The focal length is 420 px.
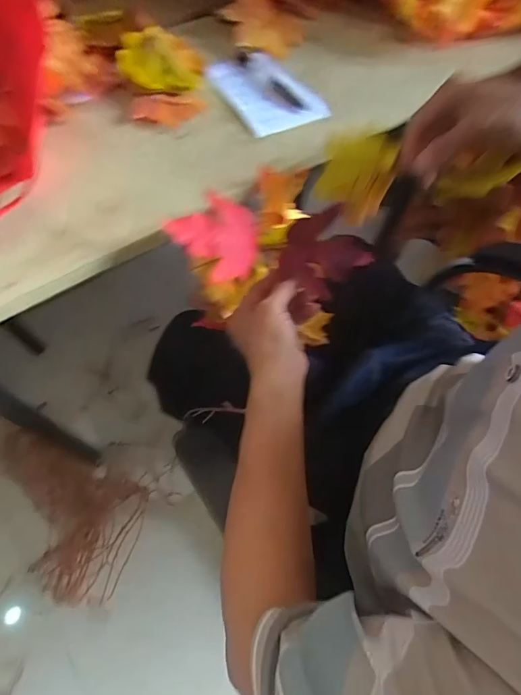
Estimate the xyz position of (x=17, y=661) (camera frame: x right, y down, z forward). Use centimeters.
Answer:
(-48.4, 62.5, 83.8)

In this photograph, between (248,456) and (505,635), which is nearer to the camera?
(505,635)

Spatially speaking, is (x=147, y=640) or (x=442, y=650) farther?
(x=147, y=640)

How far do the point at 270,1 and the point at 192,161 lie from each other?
312 millimetres

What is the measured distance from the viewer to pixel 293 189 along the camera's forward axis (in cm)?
46.5

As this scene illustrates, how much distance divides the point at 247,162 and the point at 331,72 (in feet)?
0.689

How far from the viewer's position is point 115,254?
1.246 feet

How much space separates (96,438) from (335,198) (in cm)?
94.9

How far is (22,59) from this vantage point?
0.384 metres

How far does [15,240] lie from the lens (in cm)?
37.7

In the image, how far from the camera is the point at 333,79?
1.729ft

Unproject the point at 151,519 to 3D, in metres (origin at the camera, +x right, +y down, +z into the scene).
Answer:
(-0.251, 0.396, 0.969)

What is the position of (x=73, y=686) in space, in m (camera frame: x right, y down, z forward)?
(-0.372, 0.674, 0.838)

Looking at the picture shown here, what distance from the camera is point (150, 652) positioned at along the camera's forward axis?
0.896 m

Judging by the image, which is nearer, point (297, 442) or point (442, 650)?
point (442, 650)

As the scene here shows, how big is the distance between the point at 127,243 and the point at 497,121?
13.49 inches

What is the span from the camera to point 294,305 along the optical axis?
1.412 feet

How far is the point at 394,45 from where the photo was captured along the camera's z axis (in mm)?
536

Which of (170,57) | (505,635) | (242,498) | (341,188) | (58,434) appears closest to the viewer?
(505,635)

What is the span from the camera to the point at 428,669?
18.5 cm

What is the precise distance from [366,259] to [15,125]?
36.2 cm

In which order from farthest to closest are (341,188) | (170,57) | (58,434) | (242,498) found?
(58,434)
(170,57)
(341,188)
(242,498)

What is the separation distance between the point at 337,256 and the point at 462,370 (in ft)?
0.561
